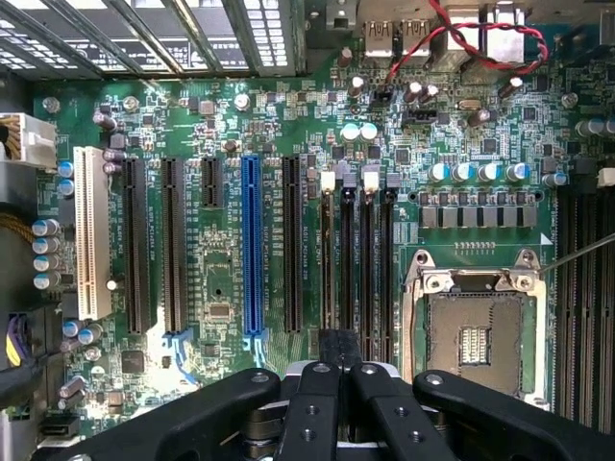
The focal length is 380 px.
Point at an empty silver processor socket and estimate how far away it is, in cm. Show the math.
Location: (476, 331)
Endpoints: (403, 328), (544, 328)
Apparent size = 544 − 403 = 141 px
True size ≈ 7.7 cm
Distance from the camera = focal length × true size ÷ apparent size = 380 × 7.7 ÷ 141 = 20.8 cm
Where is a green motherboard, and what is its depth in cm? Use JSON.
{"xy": [222, 279], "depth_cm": 20.3}
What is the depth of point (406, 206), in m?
0.20
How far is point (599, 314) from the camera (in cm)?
20.2
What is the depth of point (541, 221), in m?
0.20
